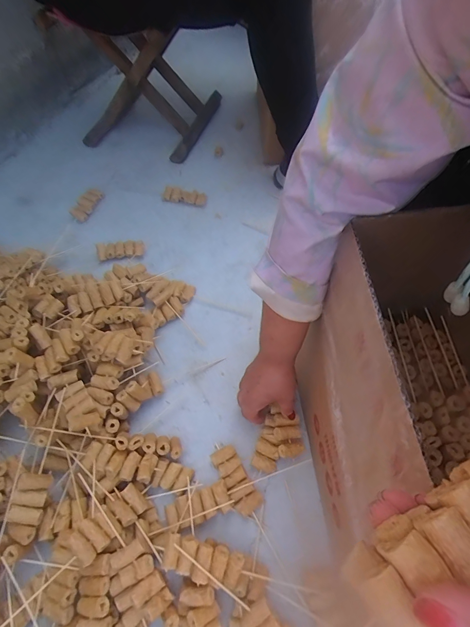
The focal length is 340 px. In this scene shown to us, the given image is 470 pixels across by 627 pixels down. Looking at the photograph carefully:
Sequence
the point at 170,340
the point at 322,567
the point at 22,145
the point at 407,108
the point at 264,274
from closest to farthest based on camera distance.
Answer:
the point at 407,108
the point at 264,274
the point at 322,567
the point at 170,340
the point at 22,145

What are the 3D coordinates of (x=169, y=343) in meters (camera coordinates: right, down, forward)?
(-0.119, 0.055, 0.612)

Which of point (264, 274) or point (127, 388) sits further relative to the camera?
point (127, 388)

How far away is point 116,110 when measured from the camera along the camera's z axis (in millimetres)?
890

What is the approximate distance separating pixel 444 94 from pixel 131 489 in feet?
1.691

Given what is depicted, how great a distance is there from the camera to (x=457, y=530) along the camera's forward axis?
14.5 centimetres

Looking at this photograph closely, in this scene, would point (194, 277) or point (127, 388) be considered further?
point (194, 277)

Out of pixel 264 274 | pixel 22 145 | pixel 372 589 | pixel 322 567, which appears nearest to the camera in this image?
pixel 372 589

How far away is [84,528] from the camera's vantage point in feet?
1.318

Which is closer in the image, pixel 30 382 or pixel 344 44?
pixel 30 382

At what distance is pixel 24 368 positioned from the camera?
48.3 cm

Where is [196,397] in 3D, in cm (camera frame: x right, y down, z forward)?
(-6.5, 14.1, 56.5)

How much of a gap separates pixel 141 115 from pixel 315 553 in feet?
3.684

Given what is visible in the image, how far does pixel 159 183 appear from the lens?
2.711 feet

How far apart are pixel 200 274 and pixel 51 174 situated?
575mm

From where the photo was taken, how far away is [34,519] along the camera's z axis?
1.400ft

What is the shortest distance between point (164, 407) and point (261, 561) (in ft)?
0.827

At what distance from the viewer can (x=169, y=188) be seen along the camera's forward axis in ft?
2.672

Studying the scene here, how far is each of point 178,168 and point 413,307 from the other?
65.7 centimetres

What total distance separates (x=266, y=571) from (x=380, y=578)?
37.5 cm

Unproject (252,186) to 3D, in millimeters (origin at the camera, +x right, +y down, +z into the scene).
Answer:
(45, -321, 852)

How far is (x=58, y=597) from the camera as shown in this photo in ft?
1.319

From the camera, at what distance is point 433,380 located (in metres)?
0.431
